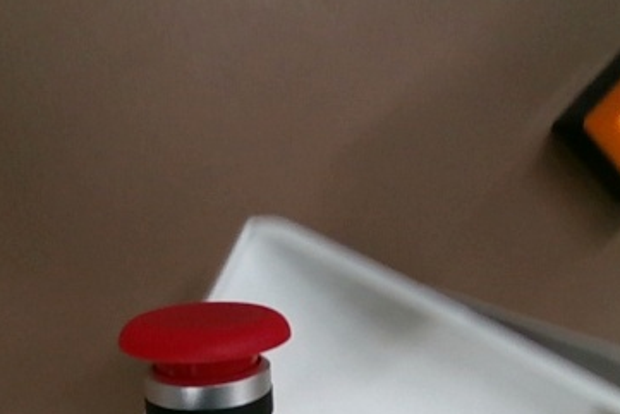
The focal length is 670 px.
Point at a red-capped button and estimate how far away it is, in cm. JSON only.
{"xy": [210, 340], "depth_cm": 14.2}
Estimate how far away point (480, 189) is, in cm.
43.0
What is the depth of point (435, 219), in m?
0.43
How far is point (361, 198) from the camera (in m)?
0.42
